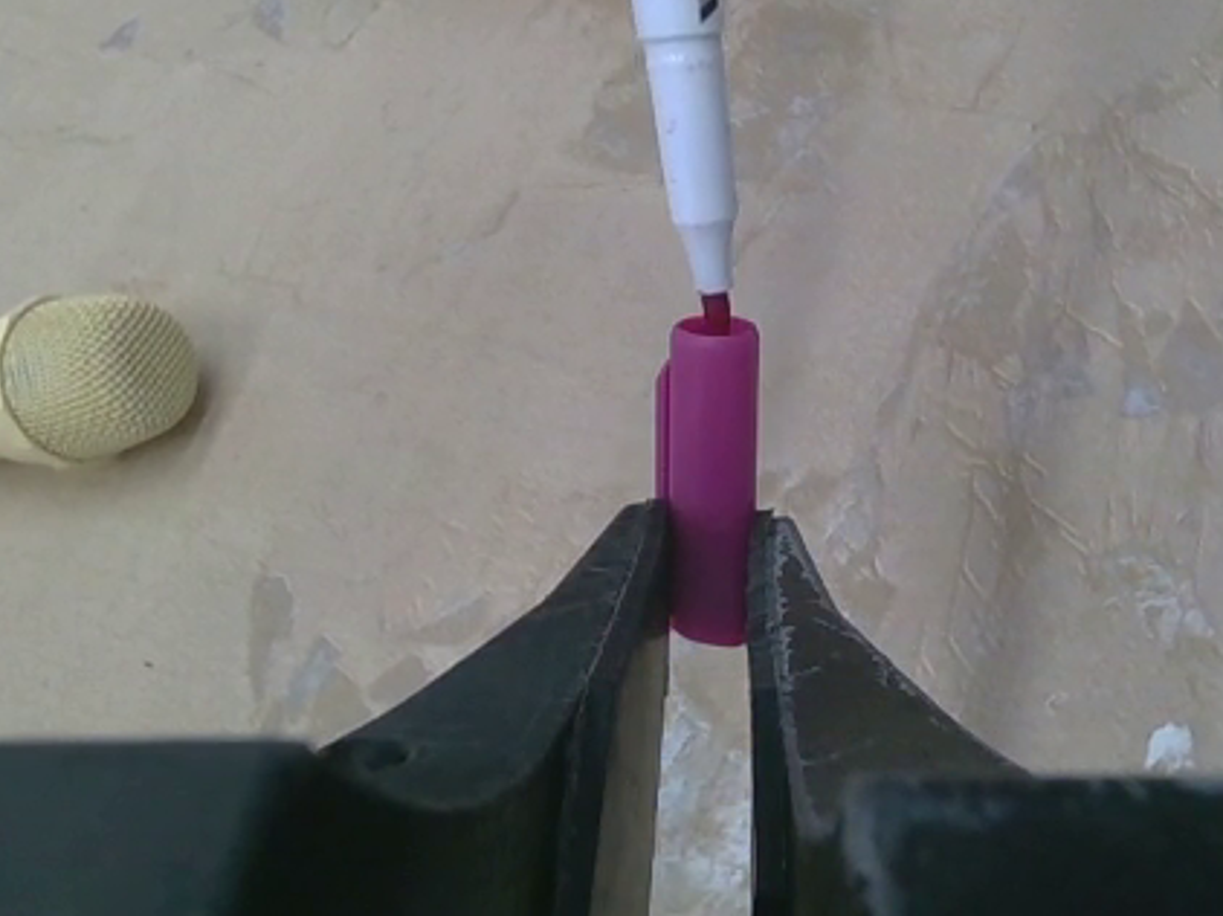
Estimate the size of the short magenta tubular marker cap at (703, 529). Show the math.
True span ≈ 4.0 cm
Edge pixels: (700, 641), (710, 334)
Span in the image = √((710 − 700)² + (641 − 334)²) = 307 px
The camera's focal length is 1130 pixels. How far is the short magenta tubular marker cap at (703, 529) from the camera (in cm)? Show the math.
Distance from the camera = focal length × true span ÷ span in the image = 1130 × 4.0 ÷ 307 = 14.7 cm
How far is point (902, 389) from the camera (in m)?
0.276
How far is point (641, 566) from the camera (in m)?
0.126
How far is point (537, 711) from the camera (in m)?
0.086
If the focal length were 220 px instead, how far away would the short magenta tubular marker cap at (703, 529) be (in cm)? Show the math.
Distance from the camera = focal length × true span ÷ span in the image = 220 × 4.0 ÷ 307 = 2.9 cm
